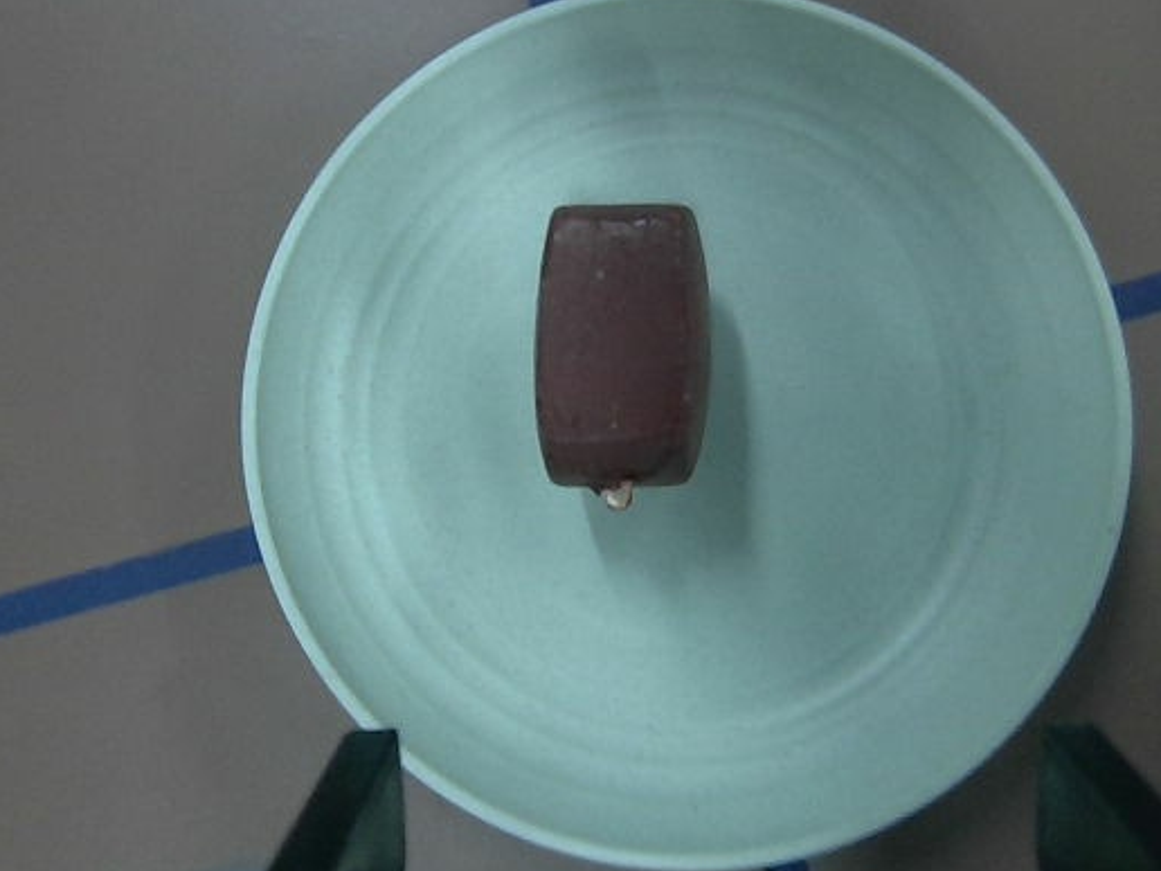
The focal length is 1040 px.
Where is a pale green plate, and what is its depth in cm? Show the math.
Location: (739, 671)
Edges: (244, 426), (1128, 426)
Span in pixels = 1128 - 244 = 884 px
True span ≈ 19.7 cm
Distance = focal length * true span / span in pixels = 1040 * 19.7 / 884 = 23.2 cm
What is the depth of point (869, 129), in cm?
25.7
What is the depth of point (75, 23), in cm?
27.9
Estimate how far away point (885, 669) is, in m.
0.240
